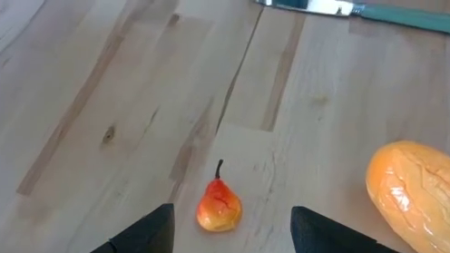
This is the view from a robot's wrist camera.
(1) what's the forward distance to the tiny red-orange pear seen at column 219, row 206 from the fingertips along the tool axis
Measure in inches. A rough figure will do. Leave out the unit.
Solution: 3
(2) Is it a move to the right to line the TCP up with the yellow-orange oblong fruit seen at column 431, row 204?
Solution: yep
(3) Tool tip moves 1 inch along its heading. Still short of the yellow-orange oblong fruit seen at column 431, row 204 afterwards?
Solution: yep
